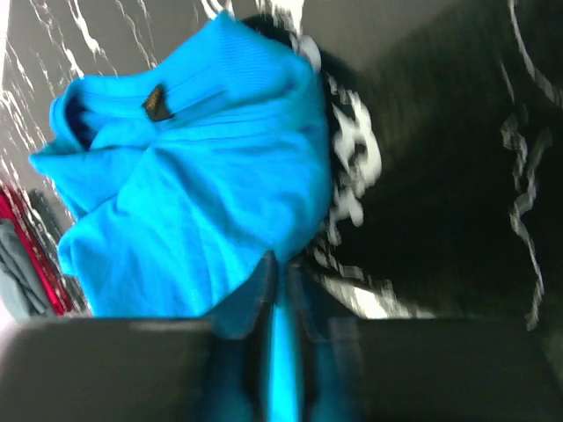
the little brown label seen at (x=156, y=101) left-right relation to gripper ... Left.
sensor-to-little brown label seen at (x=156, y=101) distance ... 16 centimeters.
